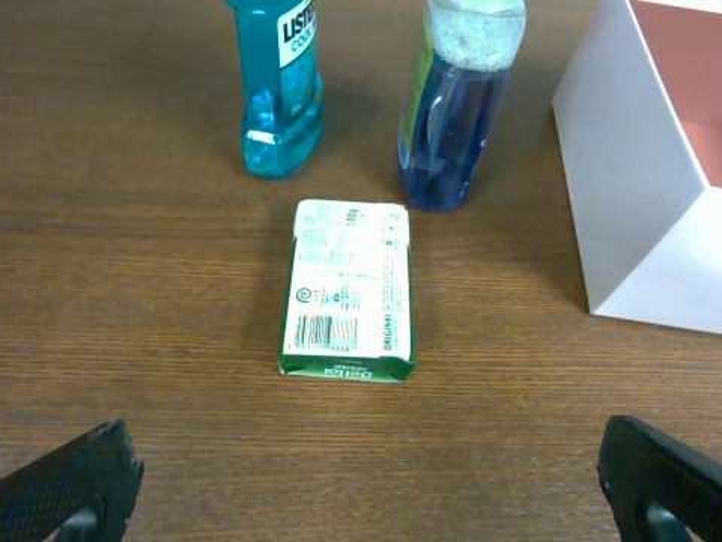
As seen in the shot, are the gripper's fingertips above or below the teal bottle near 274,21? In the shot, the gripper's fingertips are below the teal bottle near 274,21.
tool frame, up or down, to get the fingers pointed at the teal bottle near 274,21 It's up.
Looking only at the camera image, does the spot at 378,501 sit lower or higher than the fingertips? In the camera image, the spot at 378,501 appears lower than the fingertips.
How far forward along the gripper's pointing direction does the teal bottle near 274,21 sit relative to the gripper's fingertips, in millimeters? 173 mm more.
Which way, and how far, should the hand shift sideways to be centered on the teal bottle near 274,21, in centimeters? Estimate: 4.5 cm to the left.
